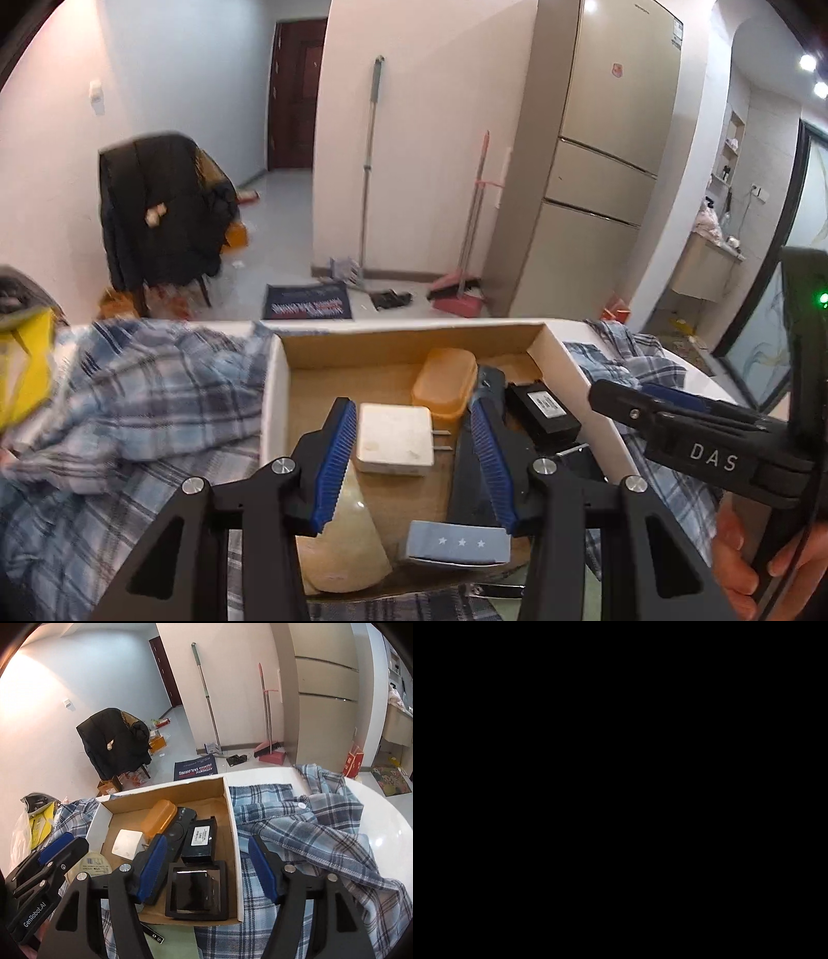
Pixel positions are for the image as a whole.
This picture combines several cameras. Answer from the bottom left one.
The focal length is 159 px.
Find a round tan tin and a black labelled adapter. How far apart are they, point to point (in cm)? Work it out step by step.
Round tan tin: pixel (96, 865), depth ≈ 16.2 cm
Black labelled adapter: pixel (202, 840), depth ≈ 17.8 cm
Offset across the image ≈ 14.9 cm
Depth offset = 17.8 - 16.2 = 1.6 cm
Total distance = √(offset across the image² + depth offset²) = √(14.9² + 1.6²) = 15.0 cm
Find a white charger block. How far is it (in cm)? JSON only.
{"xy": [127, 846], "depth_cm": 20.4}
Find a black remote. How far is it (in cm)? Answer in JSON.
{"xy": [182, 827], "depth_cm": 21.7}
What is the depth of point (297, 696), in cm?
75.5
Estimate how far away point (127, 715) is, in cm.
112.5
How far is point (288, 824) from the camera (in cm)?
17.4
